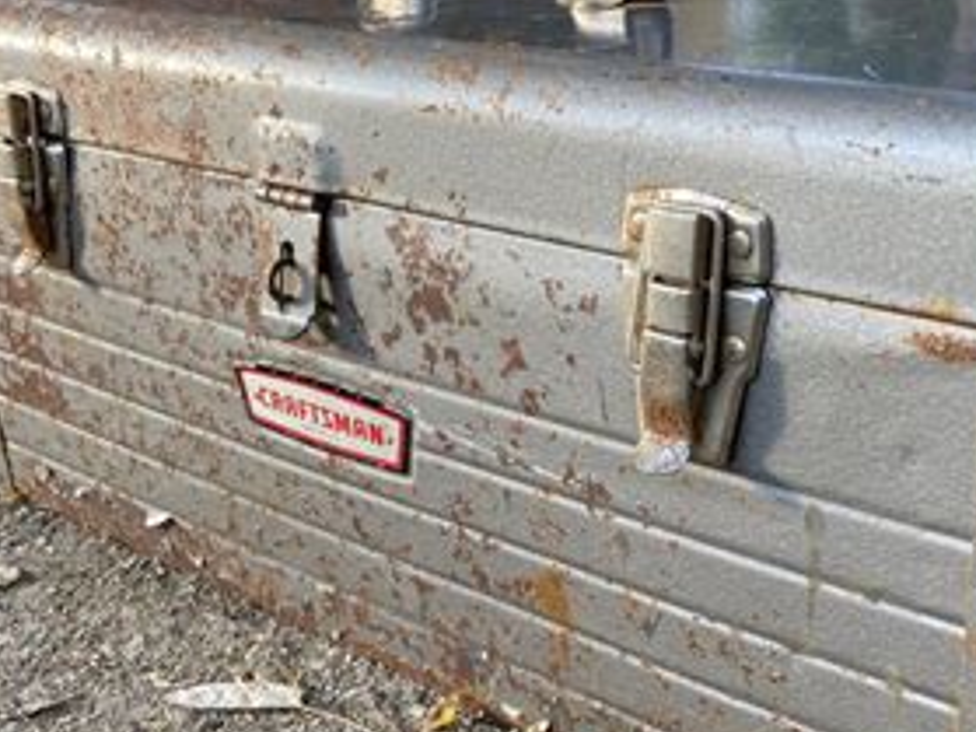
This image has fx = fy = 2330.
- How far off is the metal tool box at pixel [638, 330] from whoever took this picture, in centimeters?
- 78.9 centimeters
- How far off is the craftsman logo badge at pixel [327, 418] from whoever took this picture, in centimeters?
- 92.6 centimeters
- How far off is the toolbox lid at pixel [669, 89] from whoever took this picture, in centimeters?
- 77.4 centimeters
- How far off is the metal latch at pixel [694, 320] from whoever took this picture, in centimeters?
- 77.1 centimeters
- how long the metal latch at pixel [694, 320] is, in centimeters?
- 9.2 centimeters
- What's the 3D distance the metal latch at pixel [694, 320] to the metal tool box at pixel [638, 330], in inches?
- 1.0 inches
